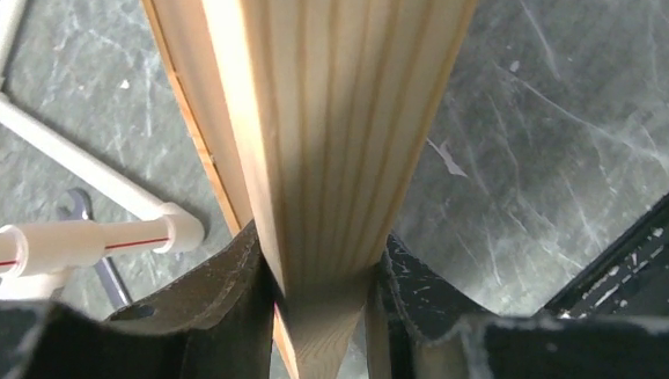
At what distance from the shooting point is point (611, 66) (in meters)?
0.337

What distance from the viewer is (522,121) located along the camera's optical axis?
36.2 centimetres

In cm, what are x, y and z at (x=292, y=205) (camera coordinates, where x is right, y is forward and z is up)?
(-0.7, 8.5, -0.3)

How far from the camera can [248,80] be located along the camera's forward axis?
0.061 meters

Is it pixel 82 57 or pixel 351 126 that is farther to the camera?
pixel 82 57

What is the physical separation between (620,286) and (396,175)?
1.031 ft

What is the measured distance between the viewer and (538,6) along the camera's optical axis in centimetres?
35.8

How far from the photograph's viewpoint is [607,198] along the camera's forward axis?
13.30 inches

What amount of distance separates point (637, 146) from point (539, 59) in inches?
3.54

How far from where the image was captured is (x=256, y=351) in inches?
3.89

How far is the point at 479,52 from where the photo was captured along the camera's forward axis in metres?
0.376

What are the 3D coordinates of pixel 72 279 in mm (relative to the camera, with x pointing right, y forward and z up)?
(-287, 559, -99)

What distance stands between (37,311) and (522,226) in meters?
0.362

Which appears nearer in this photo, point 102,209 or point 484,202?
point 484,202

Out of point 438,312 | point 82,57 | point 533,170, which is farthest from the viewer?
point 82,57

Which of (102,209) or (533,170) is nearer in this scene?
(533,170)

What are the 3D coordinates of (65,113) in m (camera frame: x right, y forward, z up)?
(-0.309, 0.574, 0.088)

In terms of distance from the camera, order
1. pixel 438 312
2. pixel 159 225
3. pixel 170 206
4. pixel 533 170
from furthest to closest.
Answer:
pixel 170 206 → pixel 159 225 → pixel 533 170 → pixel 438 312

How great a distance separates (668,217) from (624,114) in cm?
7.4

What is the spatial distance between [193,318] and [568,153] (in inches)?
13.21

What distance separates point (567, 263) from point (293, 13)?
0.347m

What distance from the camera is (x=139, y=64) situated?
0.527 m

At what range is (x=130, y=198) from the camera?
0.491m
